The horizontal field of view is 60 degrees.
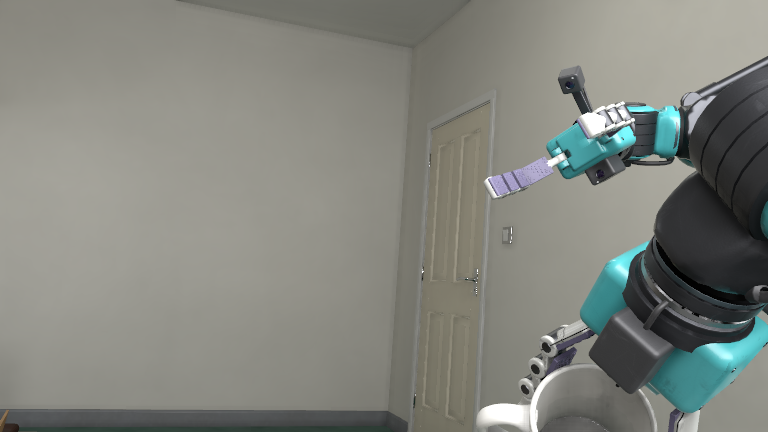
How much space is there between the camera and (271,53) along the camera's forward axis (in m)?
4.488

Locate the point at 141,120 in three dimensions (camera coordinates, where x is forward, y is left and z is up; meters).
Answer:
(4.167, 1.530, 0.602)

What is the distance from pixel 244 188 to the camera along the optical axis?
4354mm

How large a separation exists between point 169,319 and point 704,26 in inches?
131.45

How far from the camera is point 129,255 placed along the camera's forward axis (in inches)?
160.68

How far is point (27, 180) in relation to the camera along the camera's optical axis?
12.865ft

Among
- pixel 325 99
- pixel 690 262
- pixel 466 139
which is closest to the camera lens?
pixel 690 262

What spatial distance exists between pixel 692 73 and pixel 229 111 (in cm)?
296.2

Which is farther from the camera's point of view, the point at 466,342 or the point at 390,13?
the point at 390,13

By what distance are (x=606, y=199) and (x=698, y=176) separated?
2388 millimetres

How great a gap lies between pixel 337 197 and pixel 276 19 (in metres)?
1.278

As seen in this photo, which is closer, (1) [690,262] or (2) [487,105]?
(1) [690,262]

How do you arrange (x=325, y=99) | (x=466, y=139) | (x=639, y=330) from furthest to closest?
(x=325, y=99), (x=466, y=139), (x=639, y=330)

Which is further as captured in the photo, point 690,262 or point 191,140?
point 191,140

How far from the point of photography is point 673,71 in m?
2.338

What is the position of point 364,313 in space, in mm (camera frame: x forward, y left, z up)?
(4569, 135, -674)

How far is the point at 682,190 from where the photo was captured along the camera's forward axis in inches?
13.26

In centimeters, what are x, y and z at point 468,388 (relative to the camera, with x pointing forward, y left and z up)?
(352.0, -45.0, -91.9)

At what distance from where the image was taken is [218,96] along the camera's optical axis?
4.343 m

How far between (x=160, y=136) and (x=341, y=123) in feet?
3.963

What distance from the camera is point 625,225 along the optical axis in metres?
2.491

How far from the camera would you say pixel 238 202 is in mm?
4334

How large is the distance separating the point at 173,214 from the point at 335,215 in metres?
1.064
